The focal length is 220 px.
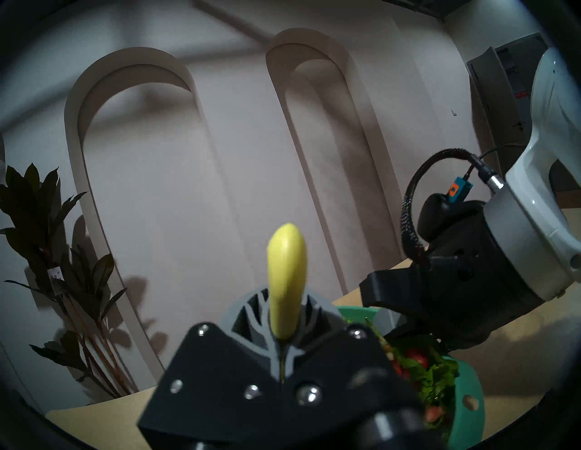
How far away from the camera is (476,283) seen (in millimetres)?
108

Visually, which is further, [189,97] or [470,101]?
[470,101]

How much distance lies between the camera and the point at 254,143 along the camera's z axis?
134.8 cm

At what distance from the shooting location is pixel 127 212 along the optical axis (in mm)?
1255

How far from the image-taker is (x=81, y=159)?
113.2cm

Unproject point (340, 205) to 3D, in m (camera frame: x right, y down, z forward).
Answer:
(0.444, -0.146, 1.771)

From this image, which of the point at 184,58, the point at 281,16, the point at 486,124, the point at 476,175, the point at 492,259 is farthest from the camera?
the point at 486,124

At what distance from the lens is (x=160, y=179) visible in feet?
4.35

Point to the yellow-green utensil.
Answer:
[286, 279]

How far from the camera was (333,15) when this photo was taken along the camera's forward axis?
5.325 feet

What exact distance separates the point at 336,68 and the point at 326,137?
695 mm

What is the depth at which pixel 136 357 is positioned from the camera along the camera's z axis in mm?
1070

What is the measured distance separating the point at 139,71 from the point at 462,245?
74.88 inches

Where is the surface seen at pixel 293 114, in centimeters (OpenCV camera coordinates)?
(6.2, -83.8, 166.3)

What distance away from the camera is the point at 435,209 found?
170 mm

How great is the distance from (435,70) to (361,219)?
7.879 ft

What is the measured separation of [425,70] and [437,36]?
1067 millimetres

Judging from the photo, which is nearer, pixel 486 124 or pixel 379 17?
pixel 379 17
